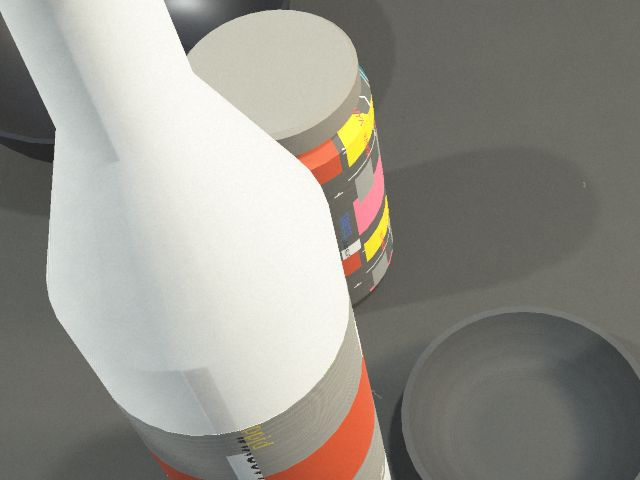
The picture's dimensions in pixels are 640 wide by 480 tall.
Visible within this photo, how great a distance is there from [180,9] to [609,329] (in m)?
0.318

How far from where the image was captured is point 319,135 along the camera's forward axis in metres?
0.360

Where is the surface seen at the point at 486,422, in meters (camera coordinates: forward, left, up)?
(0.405, -0.070, -0.076)

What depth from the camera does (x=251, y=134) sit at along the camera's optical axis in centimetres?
22.7

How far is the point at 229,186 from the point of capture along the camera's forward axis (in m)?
0.215

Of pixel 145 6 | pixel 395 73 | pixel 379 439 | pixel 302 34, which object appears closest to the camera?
pixel 145 6

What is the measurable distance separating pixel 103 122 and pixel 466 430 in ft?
0.844

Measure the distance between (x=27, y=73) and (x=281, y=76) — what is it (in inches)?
9.72

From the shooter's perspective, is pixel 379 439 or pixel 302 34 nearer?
pixel 379 439

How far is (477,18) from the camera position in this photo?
55.5cm

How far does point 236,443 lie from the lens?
264 millimetres

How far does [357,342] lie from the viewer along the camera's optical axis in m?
0.292

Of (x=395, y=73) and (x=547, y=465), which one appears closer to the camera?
(x=547, y=465)

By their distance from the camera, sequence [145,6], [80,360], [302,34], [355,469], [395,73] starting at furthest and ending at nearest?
[395,73]
[80,360]
[302,34]
[355,469]
[145,6]

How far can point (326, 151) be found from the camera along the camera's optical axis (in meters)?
0.368

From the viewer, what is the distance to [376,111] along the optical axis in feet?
1.720

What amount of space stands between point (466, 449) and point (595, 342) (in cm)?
6.9

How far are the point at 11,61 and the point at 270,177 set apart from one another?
14.92 inches

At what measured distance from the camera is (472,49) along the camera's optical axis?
0.541 meters

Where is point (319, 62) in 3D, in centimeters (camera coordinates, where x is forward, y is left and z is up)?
(37.1, 0.0, 6.8)

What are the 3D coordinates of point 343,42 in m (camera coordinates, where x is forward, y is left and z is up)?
(0.376, -0.009, 0.077)

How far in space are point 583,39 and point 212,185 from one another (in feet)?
1.234
